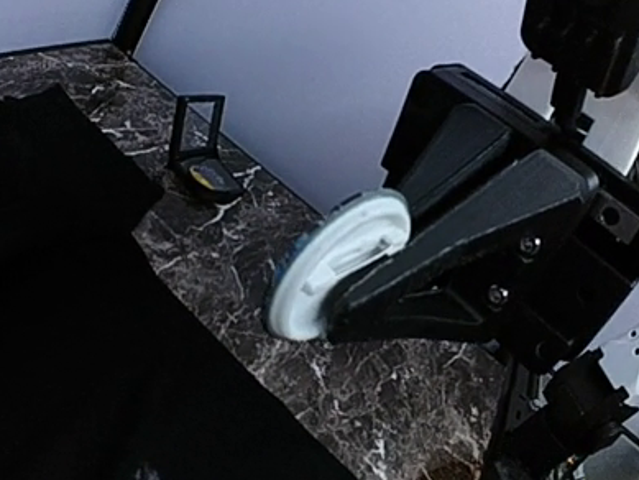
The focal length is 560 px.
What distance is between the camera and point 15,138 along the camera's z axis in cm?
43.9

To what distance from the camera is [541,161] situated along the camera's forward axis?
0.495ft

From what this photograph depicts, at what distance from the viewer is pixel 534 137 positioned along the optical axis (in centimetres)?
16.1

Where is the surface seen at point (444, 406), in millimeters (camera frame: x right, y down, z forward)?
(130, 175, 564)

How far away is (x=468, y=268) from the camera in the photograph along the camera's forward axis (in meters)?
0.169

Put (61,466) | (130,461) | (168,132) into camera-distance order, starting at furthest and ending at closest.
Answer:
(168,132) > (130,461) > (61,466)

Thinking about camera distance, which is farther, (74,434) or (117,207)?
(117,207)

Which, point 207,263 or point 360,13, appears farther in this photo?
point 360,13

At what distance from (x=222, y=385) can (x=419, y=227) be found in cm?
33.0

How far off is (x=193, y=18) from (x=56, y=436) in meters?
0.646

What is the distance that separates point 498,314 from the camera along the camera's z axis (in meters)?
0.170

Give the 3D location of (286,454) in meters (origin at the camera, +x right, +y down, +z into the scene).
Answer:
(-0.025, 0.167, 0.417)

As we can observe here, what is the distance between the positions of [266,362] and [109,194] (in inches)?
8.59

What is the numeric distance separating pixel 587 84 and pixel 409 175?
0.056m

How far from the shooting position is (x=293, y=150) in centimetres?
78.3

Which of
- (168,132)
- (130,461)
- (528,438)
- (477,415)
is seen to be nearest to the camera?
(130,461)

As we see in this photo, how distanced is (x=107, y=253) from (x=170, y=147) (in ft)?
0.621

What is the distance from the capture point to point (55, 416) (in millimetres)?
332

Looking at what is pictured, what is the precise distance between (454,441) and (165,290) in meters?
0.316

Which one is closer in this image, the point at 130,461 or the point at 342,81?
the point at 130,461

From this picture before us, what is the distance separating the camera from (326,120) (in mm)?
748

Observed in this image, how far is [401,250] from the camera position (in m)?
0.134

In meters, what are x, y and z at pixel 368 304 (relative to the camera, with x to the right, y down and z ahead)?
(0.011, 0.015, 0.129)
